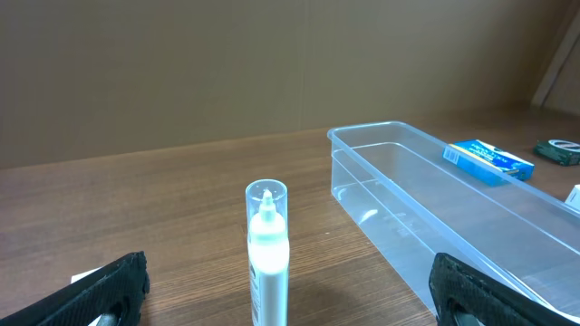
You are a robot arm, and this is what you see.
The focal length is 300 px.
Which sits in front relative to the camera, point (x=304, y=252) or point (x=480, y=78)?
It looks like point (x=304, y=252) is nearer.
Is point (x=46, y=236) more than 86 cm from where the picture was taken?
no
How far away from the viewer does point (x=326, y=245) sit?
The camera is 35.3 cm from point (x=326, y=245).
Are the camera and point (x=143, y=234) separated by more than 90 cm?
no
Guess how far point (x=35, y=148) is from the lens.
50.8 cm.
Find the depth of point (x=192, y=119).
I'd say 58.0 cm.
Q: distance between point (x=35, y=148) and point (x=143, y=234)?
Best guess: 31.8 cm.
